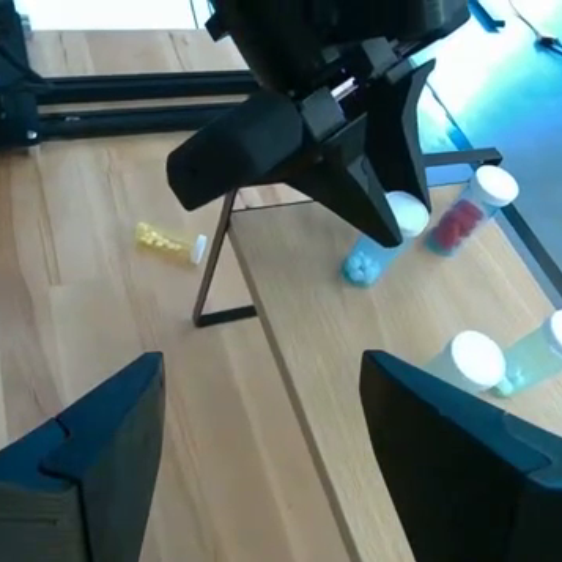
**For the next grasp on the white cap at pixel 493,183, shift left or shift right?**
Right, judging by the image.

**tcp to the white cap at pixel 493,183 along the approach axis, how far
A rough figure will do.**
The white cap at pixel 493,183: 20 centimetres.

